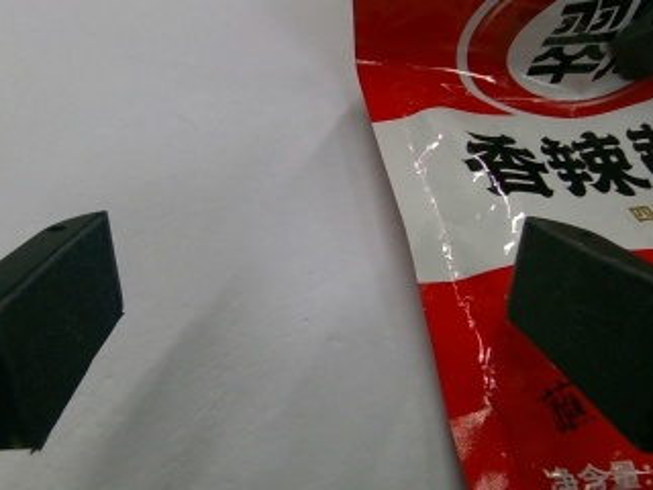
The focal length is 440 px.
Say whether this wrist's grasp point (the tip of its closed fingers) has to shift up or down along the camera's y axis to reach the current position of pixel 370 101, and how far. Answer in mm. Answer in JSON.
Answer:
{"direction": "up", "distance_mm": 53}

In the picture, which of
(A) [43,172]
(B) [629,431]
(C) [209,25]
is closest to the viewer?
(B) [629,431]

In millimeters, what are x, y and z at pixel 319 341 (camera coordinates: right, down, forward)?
(-2, 27, 126)

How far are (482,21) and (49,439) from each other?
183 millimetres

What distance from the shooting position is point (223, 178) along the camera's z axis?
0.499 ft

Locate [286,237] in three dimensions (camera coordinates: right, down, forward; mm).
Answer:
(-13, -2, 142)

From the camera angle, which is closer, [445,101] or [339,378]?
[339,378]

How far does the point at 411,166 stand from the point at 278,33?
0.316 feet

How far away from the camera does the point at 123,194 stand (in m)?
0.15

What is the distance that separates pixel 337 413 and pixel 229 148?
0.321ft

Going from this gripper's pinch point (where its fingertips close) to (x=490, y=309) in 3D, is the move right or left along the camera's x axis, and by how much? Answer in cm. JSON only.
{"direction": "right", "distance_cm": 4.0}

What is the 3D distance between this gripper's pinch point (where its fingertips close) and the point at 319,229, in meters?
0.03

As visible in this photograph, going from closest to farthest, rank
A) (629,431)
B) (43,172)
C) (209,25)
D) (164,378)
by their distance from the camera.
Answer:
(629,431) < (164,378) < (43,172) < (209,25)

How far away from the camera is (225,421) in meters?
0.11

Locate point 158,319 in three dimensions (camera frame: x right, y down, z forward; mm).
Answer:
(-49, 22, 126)

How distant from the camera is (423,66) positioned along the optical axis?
0.548 ft

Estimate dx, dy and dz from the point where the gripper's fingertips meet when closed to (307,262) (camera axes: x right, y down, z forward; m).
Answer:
(-0.005, 0.003, 0.026)

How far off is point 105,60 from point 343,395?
165 millimetres

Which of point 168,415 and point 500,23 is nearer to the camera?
point 168,415

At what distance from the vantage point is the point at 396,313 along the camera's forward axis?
0.13m

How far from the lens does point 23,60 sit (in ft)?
0.58

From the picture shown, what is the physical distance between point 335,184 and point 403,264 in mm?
36

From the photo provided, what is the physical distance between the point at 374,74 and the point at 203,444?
136mm

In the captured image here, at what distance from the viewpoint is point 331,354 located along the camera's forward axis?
0.408 ft

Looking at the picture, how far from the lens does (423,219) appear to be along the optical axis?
12.9 centimetres

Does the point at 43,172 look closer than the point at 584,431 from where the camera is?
No

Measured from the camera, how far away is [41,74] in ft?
0.57
